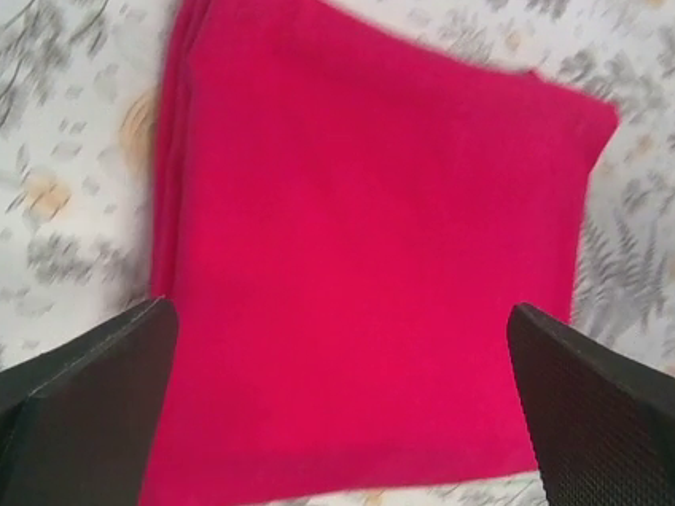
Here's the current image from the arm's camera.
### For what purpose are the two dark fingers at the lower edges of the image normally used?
Gripping and holding objects.

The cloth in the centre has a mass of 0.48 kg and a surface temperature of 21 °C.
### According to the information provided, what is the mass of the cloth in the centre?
0.48 kg

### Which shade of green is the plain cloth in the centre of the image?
It is not green; it is pinkish-red.

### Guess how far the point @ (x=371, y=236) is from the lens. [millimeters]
272

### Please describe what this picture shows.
A plain, bright pinkish-red cloth lies on a pale surface with a leafy, floral pattern, with two dark gripper fingers visible at the lower left and right.

